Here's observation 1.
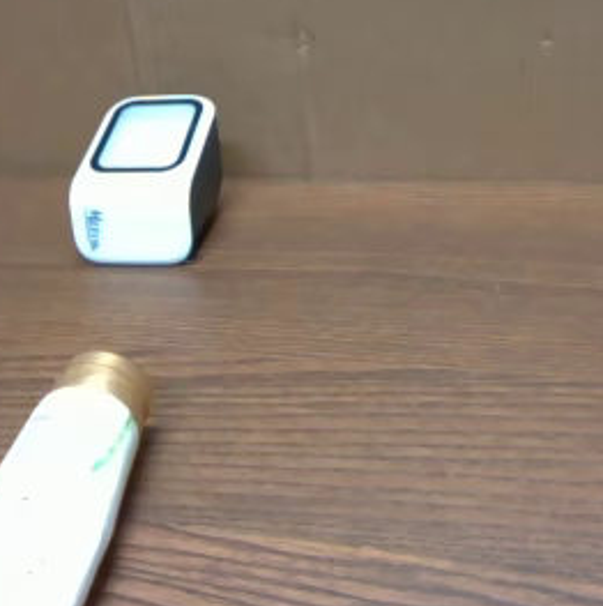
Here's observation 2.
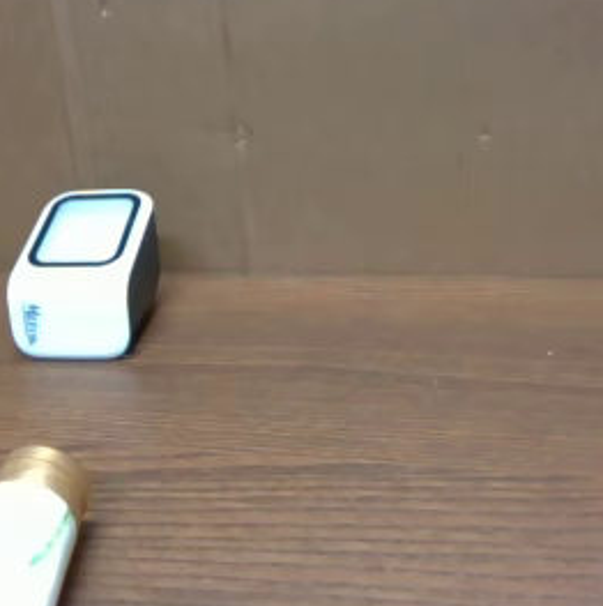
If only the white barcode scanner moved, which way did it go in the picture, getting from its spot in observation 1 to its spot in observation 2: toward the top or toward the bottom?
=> Toward the bottom
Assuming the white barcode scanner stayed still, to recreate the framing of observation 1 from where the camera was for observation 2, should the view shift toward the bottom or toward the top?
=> Toward the bottom
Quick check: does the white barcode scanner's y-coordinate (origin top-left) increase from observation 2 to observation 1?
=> No
